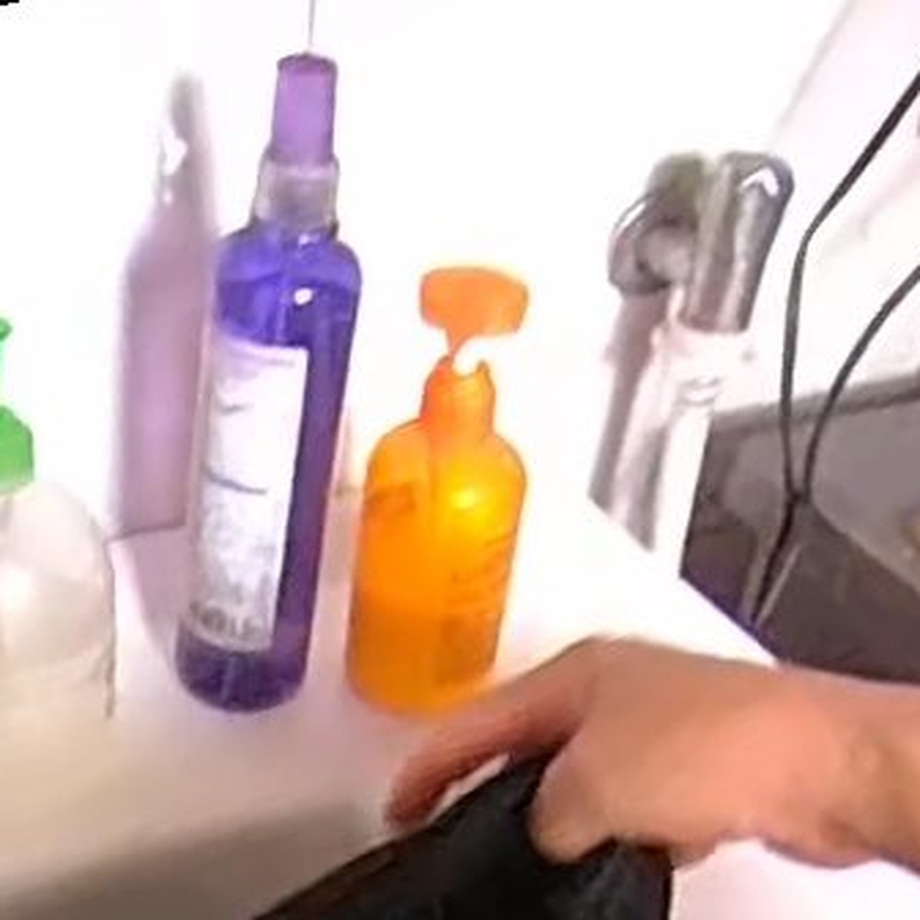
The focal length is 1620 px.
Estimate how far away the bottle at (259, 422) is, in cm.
55.7
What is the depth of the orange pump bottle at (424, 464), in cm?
55.8
